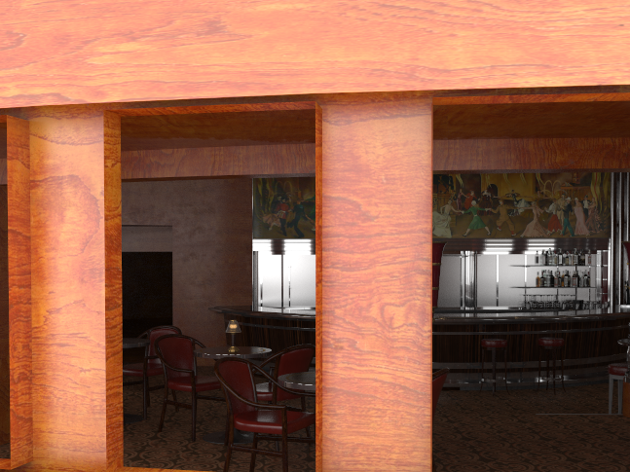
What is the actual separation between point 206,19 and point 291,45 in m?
0.34

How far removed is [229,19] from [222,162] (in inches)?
112

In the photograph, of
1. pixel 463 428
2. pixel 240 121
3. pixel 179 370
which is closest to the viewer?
pixel 240 121

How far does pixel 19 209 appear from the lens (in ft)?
11.6

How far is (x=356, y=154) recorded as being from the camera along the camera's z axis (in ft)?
11.0

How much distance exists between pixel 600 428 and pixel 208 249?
346 inches

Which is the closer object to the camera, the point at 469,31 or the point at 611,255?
the point at 469,31

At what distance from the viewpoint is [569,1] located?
3.07 meters

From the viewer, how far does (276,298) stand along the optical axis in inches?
608

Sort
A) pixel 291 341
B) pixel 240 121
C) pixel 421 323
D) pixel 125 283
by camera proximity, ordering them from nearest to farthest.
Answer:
pixel 421 323 → pixel 240 121 → pixel 291 341 → pixel 125 283

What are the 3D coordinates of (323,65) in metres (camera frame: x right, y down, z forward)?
(0.03, -0.61, 3.16)

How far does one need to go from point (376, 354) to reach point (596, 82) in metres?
1.26

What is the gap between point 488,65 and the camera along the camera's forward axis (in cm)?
309

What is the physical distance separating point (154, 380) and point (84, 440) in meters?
9.84

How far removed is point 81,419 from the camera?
3537mm

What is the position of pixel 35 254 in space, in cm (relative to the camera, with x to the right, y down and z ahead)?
(-118, 8, 360)

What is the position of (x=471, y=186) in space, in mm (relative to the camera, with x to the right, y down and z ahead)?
(2745, -864, 15302)

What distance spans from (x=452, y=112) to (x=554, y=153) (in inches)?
52.2

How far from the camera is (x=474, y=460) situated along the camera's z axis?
20.4 ft

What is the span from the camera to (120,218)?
3505mm

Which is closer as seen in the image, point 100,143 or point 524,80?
point 524,80

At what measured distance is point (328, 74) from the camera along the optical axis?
10.3 feet

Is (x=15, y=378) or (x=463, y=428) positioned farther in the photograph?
(x=463, y=428)
